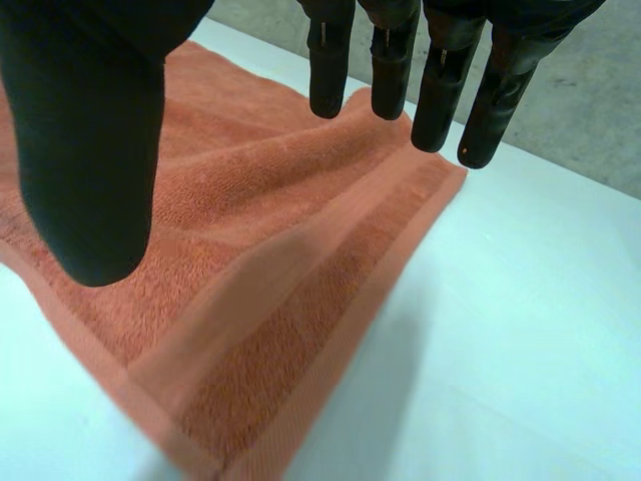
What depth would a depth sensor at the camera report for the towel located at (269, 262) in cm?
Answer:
25.8 centimeters
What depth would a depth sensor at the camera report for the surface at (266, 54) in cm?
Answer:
64.7 centimeters
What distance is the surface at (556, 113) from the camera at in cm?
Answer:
58.8 centimeters
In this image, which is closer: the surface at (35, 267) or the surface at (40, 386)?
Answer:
the surface at (40, 386)
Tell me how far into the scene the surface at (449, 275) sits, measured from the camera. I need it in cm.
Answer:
31.3 centimeters
